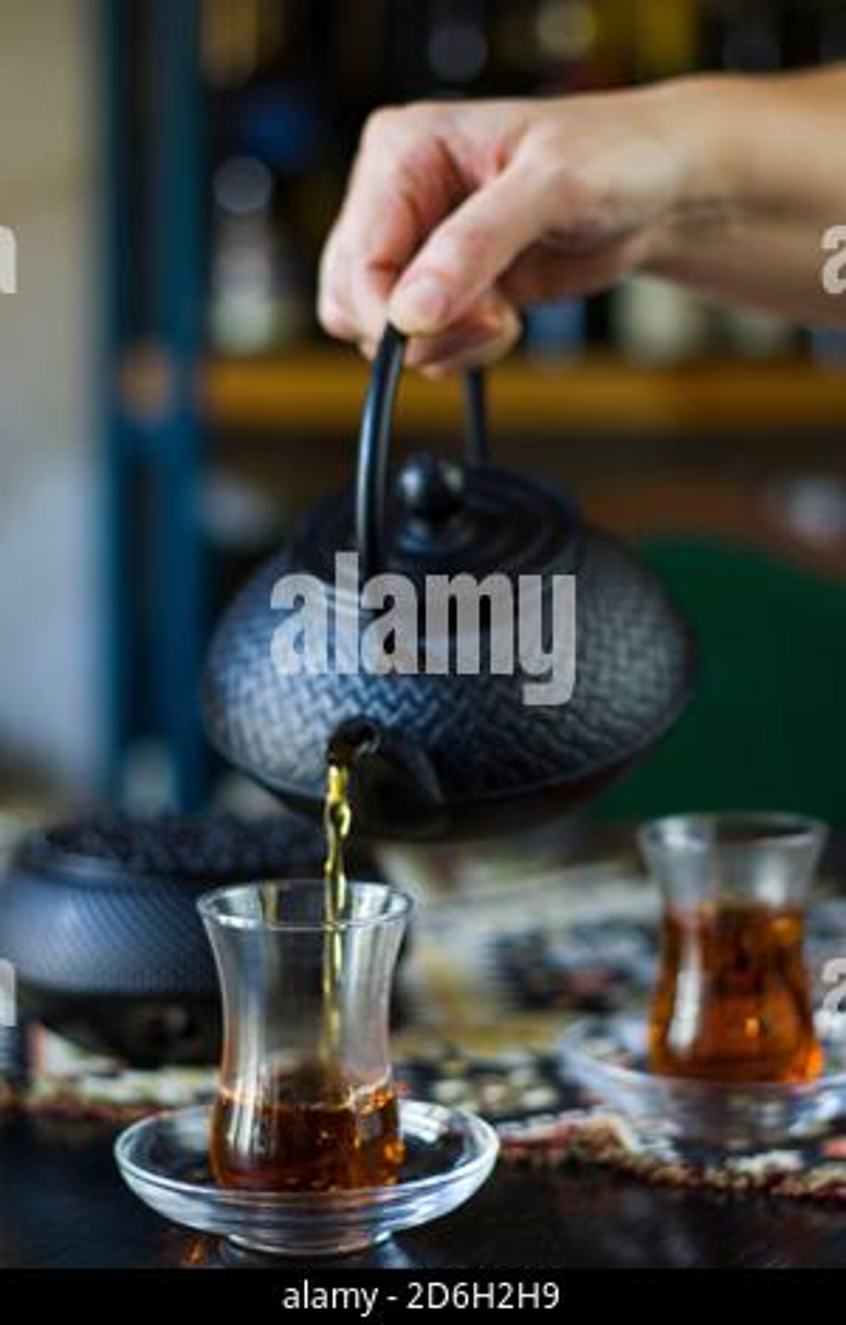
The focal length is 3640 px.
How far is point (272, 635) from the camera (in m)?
1.176
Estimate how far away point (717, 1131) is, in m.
1.134
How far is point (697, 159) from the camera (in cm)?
139.8
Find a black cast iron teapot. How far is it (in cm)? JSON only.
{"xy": [452, 711], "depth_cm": 113.4}
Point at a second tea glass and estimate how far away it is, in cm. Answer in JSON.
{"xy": [734, 948], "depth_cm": 116.6}
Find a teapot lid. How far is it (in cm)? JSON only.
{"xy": [438, 503], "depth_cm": 117.7}
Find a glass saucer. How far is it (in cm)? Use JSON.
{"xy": [308, 1213], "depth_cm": 100.4}
